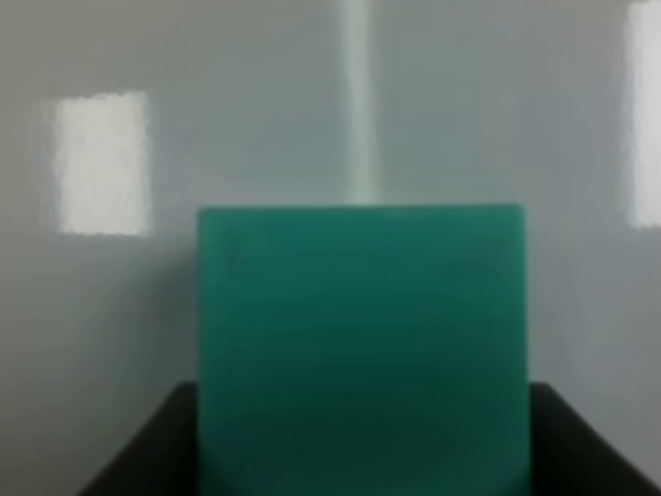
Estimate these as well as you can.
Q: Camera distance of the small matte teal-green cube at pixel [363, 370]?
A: 11.5 centimeters
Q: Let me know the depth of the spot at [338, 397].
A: 11.5 centimeters
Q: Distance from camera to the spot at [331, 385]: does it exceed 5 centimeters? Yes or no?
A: yes
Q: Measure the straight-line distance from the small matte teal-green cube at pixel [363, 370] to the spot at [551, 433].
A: 2.6 centimeters
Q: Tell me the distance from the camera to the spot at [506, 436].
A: 11.5 centimeters
